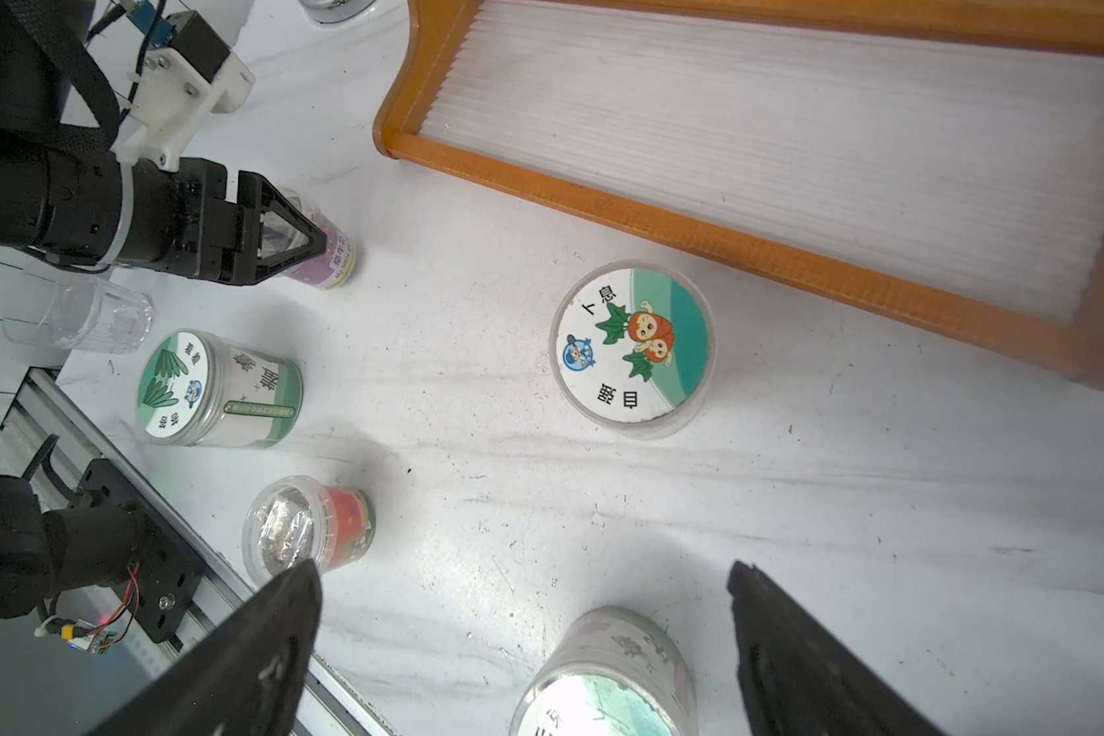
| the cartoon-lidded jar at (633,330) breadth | 8.2 cm. |
